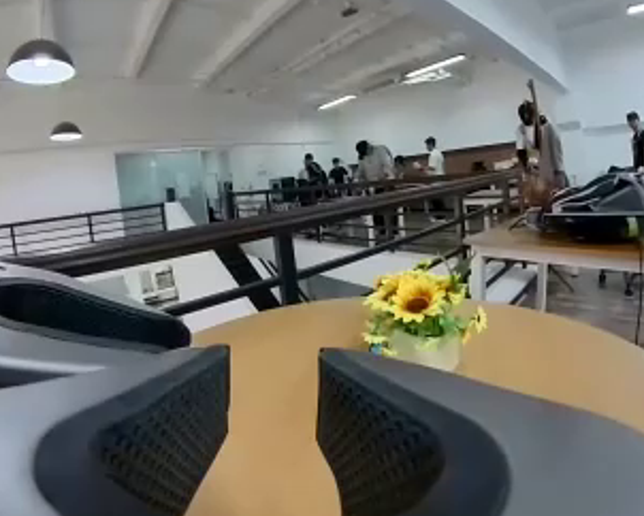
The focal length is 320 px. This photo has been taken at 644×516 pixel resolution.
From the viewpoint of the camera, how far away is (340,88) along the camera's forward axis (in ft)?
19.323

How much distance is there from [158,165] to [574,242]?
6.422 metres

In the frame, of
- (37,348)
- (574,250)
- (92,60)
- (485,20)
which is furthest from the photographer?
(92,60)

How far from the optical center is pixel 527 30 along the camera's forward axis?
9.457 feet

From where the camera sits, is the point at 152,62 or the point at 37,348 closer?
the point at 37,348

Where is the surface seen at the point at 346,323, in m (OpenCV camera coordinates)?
(0.059, 0.154, 0.772)

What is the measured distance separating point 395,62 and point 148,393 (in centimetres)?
646.0

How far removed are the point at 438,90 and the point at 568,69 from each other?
94.31 inches

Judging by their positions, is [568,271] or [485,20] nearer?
[485,20]

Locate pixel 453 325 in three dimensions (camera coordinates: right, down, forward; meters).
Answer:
(0.196, 0.103, 0.478)

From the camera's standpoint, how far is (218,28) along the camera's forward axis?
3.877 m

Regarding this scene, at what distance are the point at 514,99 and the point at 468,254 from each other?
4774mm

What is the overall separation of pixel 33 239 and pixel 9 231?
452 millimetres

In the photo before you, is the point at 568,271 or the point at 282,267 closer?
the point at 282,267

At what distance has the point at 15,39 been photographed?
2476 millimetres

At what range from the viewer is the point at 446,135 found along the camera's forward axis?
582.1cm

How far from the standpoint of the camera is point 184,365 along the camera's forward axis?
3.36 inches

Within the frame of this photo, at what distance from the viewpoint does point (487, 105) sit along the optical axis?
525.0 centimetres

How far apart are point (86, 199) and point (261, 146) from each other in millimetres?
3570

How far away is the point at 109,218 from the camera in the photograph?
17.301 ft

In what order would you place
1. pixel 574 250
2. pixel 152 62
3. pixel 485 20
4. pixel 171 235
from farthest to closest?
1. pixel 152 62
2. pixel 485 20
3. pixel 574 250
4. pixel 171 235

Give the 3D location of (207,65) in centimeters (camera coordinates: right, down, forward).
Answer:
(-205.4, -351.3, 496.3)

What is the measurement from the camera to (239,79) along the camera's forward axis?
5.479 metres
